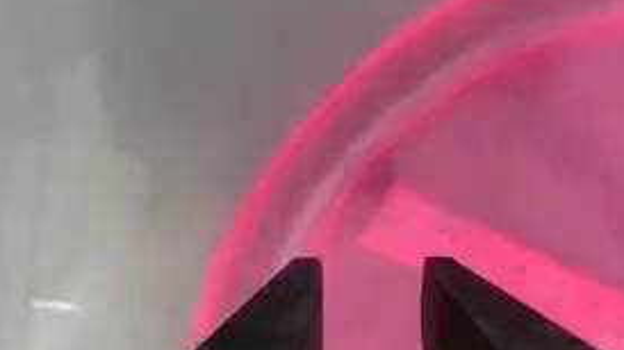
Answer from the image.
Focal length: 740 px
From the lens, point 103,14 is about 106 millimeters away.
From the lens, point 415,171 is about 125 millimeters away.
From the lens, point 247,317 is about 84 millimeters away.
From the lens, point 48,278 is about 124 millimeters away.
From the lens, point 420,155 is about 124 millimeters away.
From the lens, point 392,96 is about 119 millimeters away.
